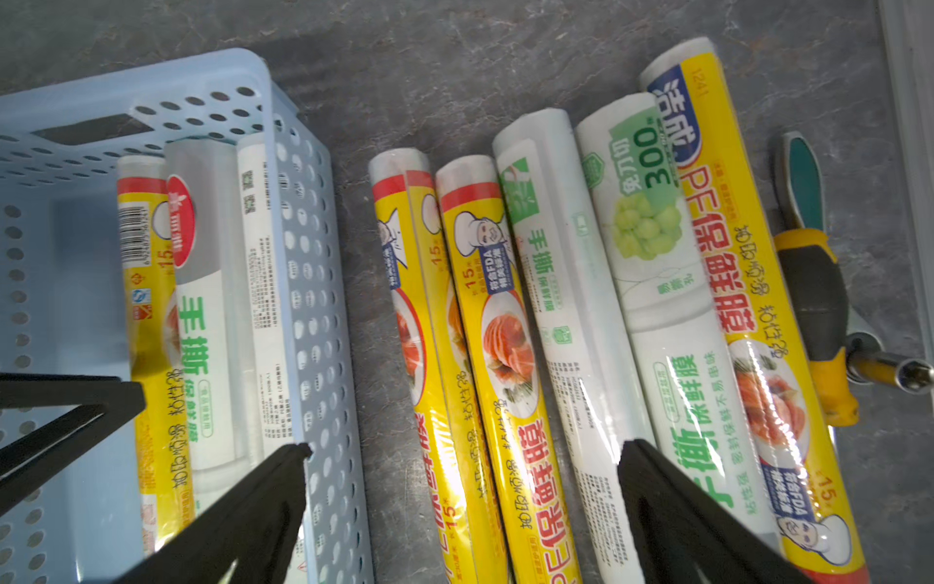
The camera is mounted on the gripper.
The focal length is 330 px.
Relative to where the gripper currently aims, the white roll at (562, 258) lies 2 in right and 1 in up.
The forward offset of the white roll at (562, 258) from the gripper's fingertips along the gripper's axis is 4 in.
I need to move sideways to line up with the blue basket at (76, 297), and the move is 12 in left.
